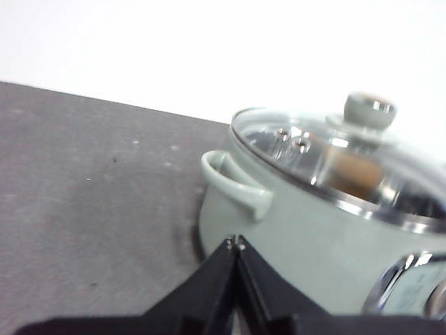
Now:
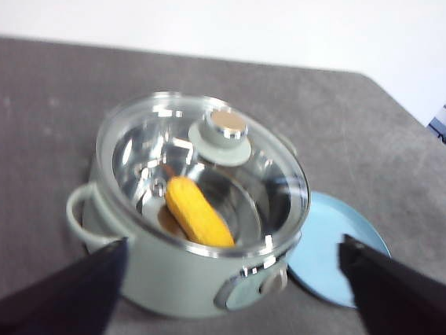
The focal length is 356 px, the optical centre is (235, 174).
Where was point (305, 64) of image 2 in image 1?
[413, 154]
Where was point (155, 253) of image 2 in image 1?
[296, 214]
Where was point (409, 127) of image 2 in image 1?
out of view
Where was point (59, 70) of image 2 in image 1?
[181, 129]
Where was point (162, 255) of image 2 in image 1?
[305, 217]
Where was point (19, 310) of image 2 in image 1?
on the gripper
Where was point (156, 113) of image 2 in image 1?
[283, 122]
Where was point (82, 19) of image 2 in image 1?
[204, 95]
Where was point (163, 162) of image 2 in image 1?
hidden
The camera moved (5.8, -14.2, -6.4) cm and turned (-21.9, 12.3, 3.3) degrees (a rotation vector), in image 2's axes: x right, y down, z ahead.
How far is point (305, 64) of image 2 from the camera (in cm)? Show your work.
Same point in image 1: (413, 154)
Lens distortion: small
Without the rotation = (413, 154) rotated by (21.9, -12.3, -3.3) degrees = (332, 6)
Disparity in y = 6 − 64 = -58 px
Pixels from centre = 6 − 174 = -168 px
Depth = (focal length × move down − pixels from centre × move ahead) / disparity = (356 × (-14.2) − (-168) × (-6.4)) / (-58) = (-5055.2 − 1075.2) / (-58) = -6130.4 / (-58) = 105.7 cm
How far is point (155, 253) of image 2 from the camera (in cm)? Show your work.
Same point in image 1: (296, 214)
Lens distortion: small
Without the rotation = (296, 214) rotated by (21.9, -12.3, -3.3) degrees = (217, 74)
Disparity in y = 74 − 253 = -179 px
Pixels from centre = 74 − 174 = -100 px
Depth = (focal length × move down − pixels from centre × move ahead) / disparity = (356 × (-14.2) − (-100) × (-6.4)) / (-179) = (-5055.2 − 640) / (-179) = -5695.2 / (-179) = 31.8 cm
